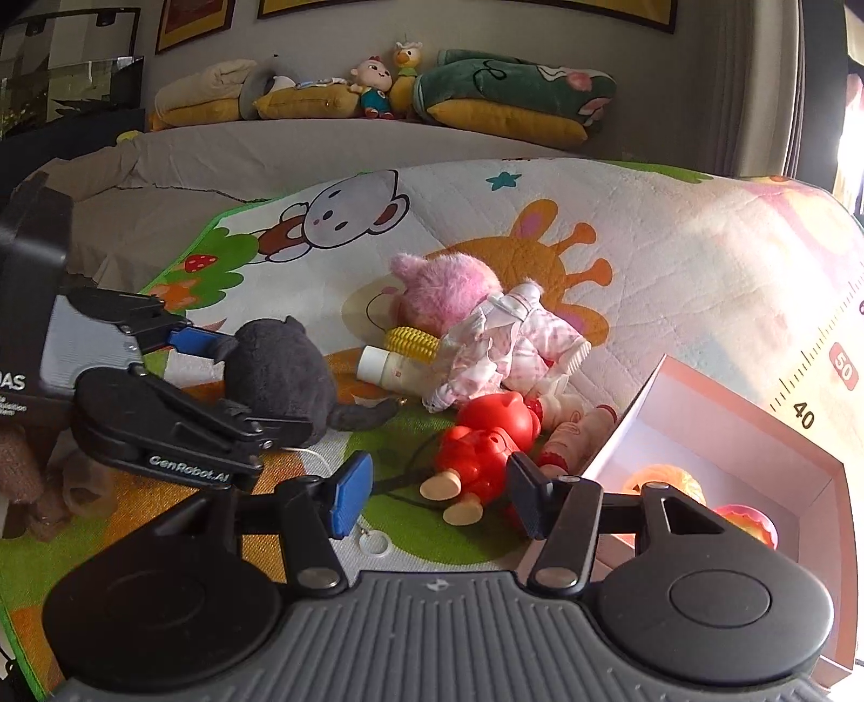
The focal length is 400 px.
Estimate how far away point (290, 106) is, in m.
1.10
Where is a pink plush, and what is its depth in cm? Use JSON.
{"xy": [445, 286], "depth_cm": 33.3}
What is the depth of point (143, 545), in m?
0.05
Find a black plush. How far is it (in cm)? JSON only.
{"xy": [277, 373], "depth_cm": 21.5}
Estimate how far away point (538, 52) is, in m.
0.94
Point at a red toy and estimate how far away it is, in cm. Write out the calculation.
Position in the image: (472, 457)
Opposite edges: (447, 522), (487, 430)
Apparent size = sqrt((487 - 447)^2 + (522 - 430)^2) = 100 px
Actual size ≈ 5.6 cm
Distance from the camera = focal length * actual size / apparent size = 400 * 5.6 / 100 = 22.4 cm
